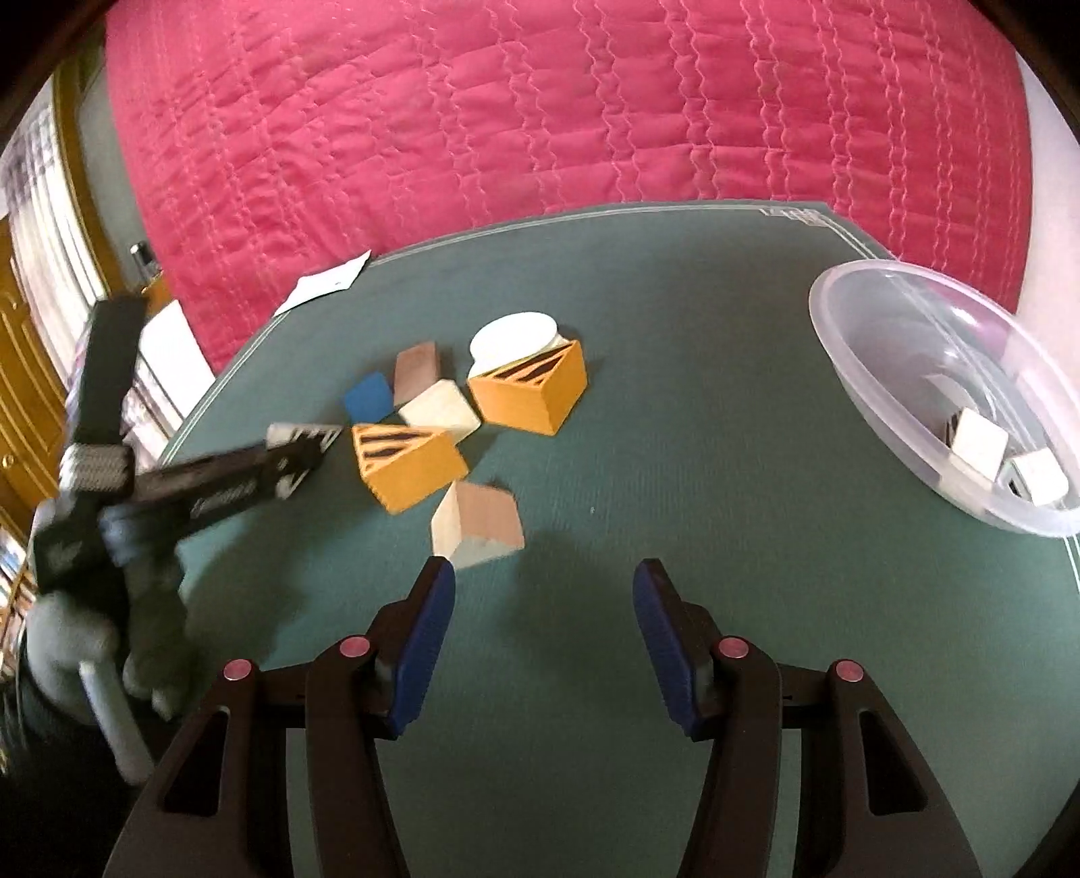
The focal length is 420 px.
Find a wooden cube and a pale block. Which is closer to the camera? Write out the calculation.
Wooden cube: at (474, 523), depth ≈ 15.7 cm
Pale block: at (444, 406), depth ≈ 20.6 cm
Comparison: 15.7 < 20.6
Closer to the camera: wooden cube
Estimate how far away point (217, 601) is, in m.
0.175
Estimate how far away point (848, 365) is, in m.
0.144
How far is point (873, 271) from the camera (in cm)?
19.6
